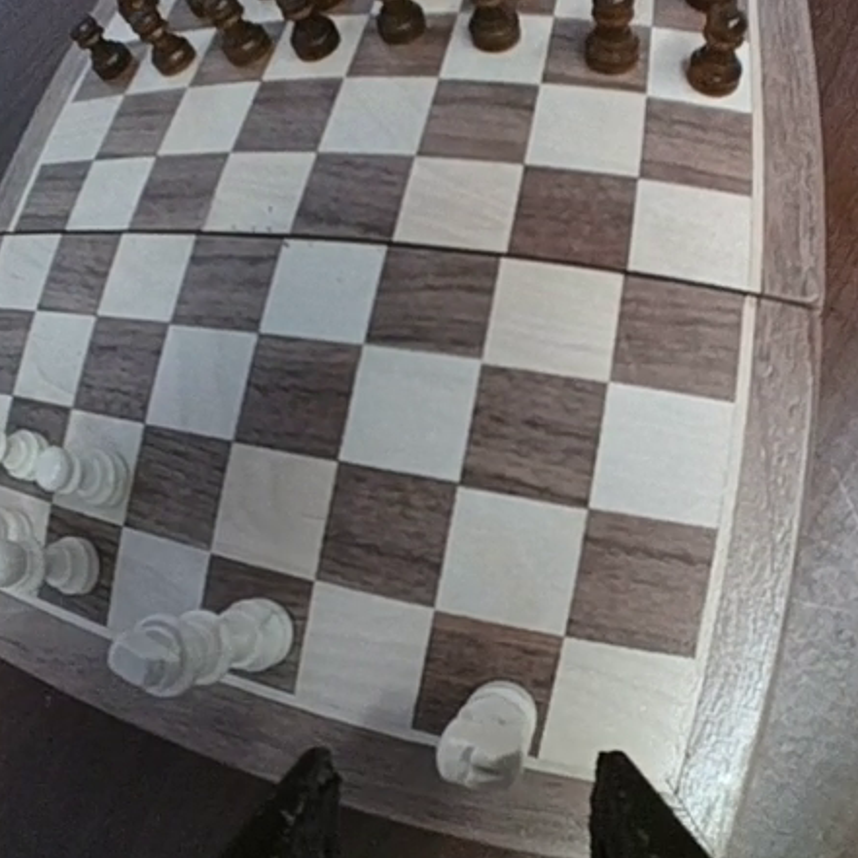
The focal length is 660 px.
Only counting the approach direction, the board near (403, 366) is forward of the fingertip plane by 9.0 cm.
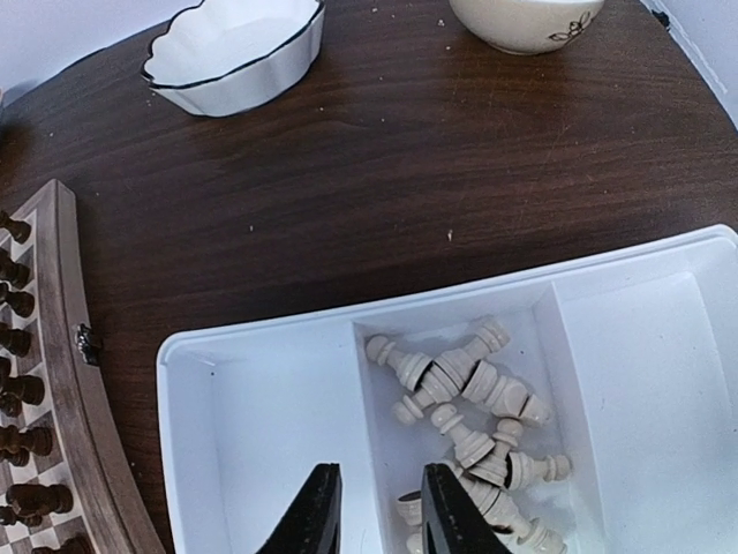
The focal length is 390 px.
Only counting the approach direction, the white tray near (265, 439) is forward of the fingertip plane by 5.7 cm.
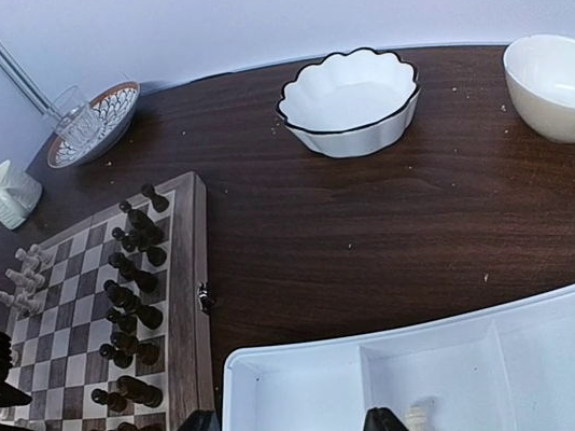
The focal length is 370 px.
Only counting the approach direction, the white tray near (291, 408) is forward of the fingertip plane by 9.5 cm.
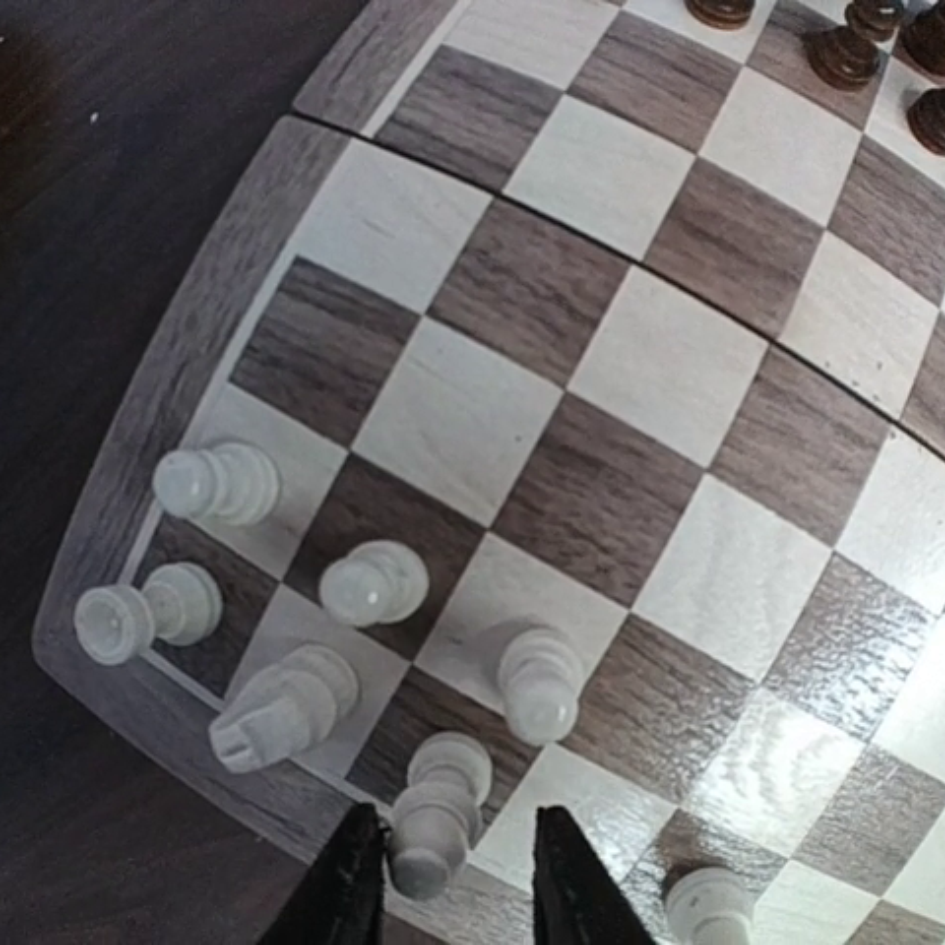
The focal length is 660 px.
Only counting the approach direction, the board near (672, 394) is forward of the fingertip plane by 5.3 cm.
